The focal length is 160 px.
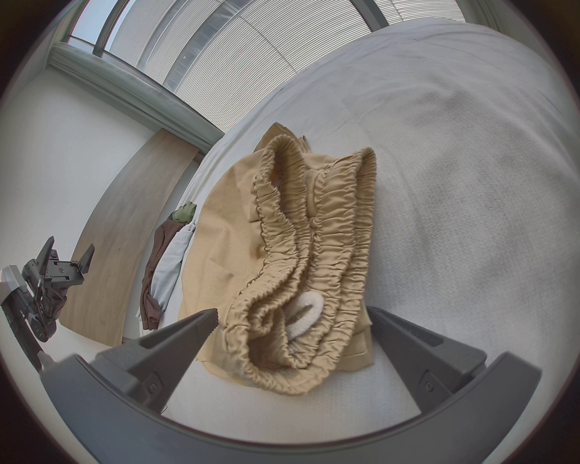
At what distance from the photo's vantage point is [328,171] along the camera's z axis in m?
0.096

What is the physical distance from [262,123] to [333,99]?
0.269 meters

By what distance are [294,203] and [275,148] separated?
0.037 meters

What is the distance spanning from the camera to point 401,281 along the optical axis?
0.069m

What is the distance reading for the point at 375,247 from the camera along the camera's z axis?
0.086 m

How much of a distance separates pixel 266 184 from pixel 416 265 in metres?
0.098

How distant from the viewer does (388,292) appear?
7.2cm

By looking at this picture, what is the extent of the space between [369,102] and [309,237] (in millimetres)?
178

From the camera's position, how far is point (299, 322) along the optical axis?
7.3 centimetres

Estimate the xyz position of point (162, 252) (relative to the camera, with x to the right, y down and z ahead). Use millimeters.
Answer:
(-389, 63, 396)

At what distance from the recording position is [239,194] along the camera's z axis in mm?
170

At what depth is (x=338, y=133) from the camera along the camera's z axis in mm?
151

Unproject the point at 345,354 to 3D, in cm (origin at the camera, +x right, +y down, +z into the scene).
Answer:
(3.0, 6.6, 6.8)

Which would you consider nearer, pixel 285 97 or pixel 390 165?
pixel 390 165

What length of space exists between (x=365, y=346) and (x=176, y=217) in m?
0.573

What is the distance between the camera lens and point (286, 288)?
0.081 meters

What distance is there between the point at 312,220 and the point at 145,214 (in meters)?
1.113

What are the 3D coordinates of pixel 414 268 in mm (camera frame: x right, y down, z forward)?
(65, 19, 67)

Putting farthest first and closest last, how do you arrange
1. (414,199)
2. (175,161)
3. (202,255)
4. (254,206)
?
(175,161) > (202,255) > (254,206) > (414,199)

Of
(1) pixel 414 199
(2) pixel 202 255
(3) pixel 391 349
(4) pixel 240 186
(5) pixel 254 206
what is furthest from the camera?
(2) pixel 202 255

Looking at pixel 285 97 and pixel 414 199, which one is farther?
pixel 285 97

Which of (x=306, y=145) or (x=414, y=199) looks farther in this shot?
(x=306, y=145)

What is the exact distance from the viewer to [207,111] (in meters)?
0.960
